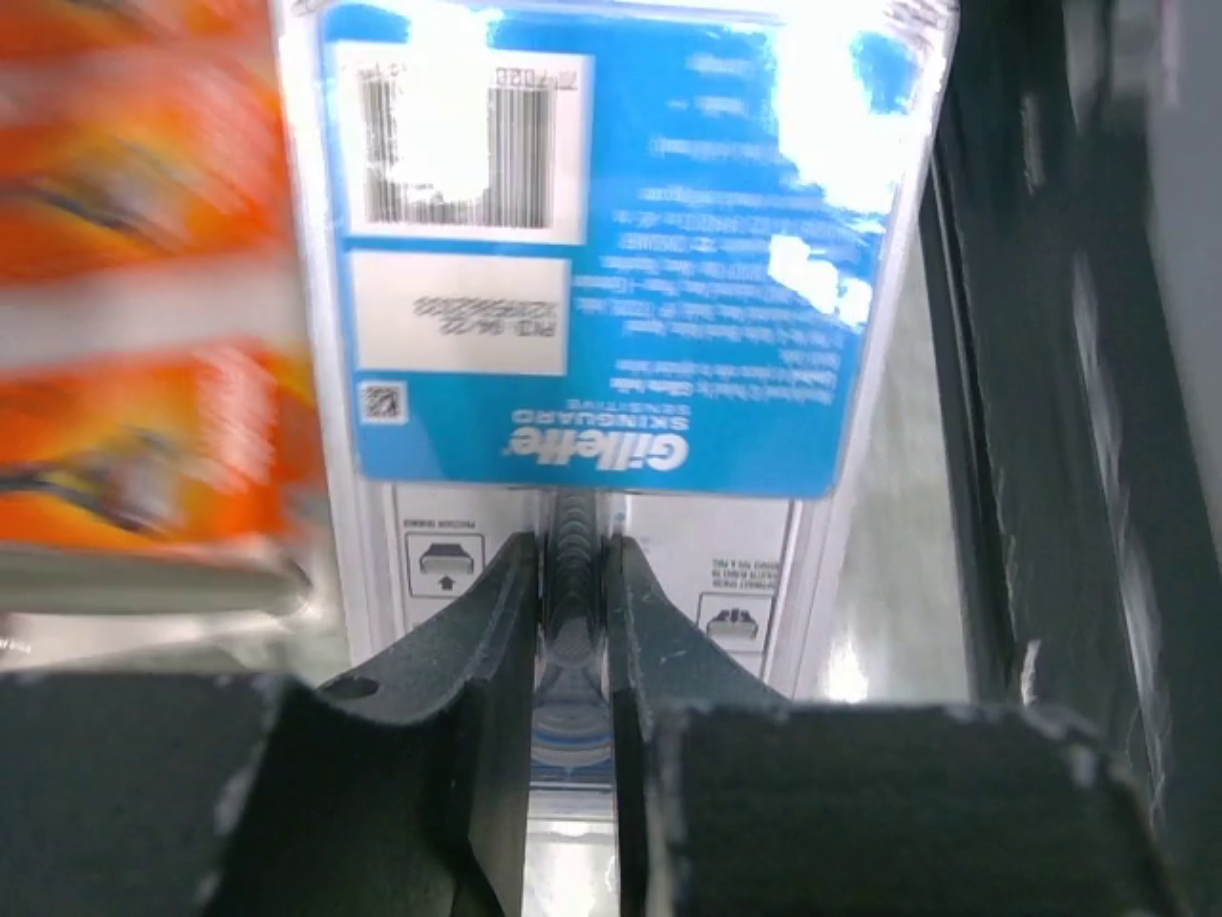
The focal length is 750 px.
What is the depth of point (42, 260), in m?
0.394
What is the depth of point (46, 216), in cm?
39.3
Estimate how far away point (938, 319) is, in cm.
45.4
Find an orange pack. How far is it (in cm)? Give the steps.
Location: (128, 453)
Opposite edges: (133, 358), (145, 548)
Size in the image = √((145 − 133)² + (548 − 358)²) = 190 px
Actual size ≈ 9.8 cm
Depth = focal length × actual size ÷ size in the image = 750 × 9.8 ÷ 190 = 38.7 cm
